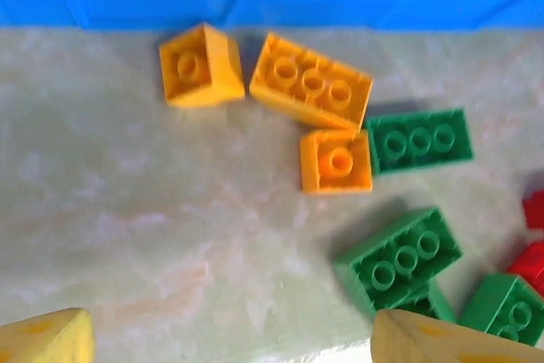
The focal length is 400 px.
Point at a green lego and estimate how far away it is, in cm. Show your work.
Position in the image: (416, 139)
Edge pixels: (415, 113), (423, 167)
Span in the image = √((423 - 415)² + (167 - 113)²) = 55 px
True span ≈ 3.1 cm
Distance = focal length · true span / span in the image = 400 · 3.1 / 55 = 22.5 cm
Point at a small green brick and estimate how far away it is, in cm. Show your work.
Position in the image: (384, 274)
Edge pixels: (350, 295), (450, 233)
Span in the image = √((450 - 350)² + (295 - 233)²) = 118 px
True span ≈ 6.6 cm
Distance = focal length · true span / span in the image = 400 · 6.6 / 118 = 22.4 cm
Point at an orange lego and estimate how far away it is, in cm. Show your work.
Position in the image: (199, 60)
Edge pixels: (195, 27), (206, 105)
Span in the image = √((206 - 195)² + (105 - 27)²) = 79 px
True span ≈ 3.9 cm
Distance = focal length · true span / span in the image = 400 · 3.9 / 79 = 19.7 cm
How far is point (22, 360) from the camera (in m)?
0.066
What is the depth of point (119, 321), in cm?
19.7
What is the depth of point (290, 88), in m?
0.216
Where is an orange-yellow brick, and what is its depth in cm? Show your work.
Position in the image: (335, 157)
Edge pixels: (301, 163), (369, 159)
Span in the image = √((369 - 301)² + (163 - 159)²) = 68 px
True span ≈ 3.6 cm
Distance = focal length · true span / span in the image = 400 · 3.6 / 68 = 21.2 cm
